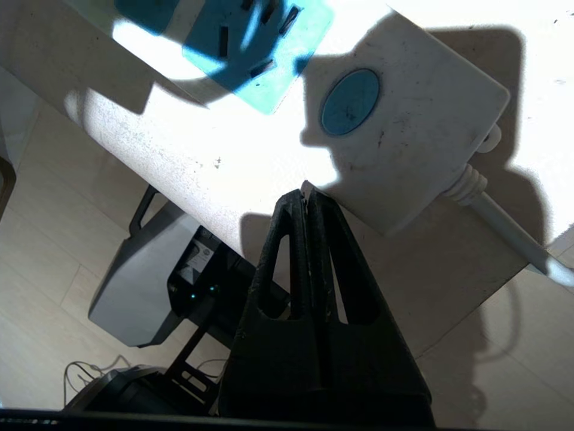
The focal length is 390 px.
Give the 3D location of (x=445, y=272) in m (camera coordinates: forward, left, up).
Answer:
(0.147, -0.060, -0.022)

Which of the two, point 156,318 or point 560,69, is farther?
point 156,318

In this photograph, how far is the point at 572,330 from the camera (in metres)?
0.866

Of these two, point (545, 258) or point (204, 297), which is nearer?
point (545, 258)

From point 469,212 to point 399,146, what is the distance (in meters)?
0.043

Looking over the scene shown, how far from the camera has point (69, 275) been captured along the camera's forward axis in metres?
0.958

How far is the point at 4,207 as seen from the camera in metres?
0.924

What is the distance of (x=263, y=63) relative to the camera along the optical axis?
11.7 centimetres

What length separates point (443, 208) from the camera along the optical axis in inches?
5.45

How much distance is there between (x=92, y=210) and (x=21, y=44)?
80.4 cm

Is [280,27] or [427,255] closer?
[280,27]

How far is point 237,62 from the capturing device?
0.119 m

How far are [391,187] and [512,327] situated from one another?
0.956 metres

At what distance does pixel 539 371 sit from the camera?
35.61 inches

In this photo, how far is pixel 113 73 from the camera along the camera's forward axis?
6.24 inches

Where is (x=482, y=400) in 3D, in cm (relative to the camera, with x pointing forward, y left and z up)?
(95.4, -48.2, -45.8)

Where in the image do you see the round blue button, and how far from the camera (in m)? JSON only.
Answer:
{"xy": [350, 102], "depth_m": 0.115}
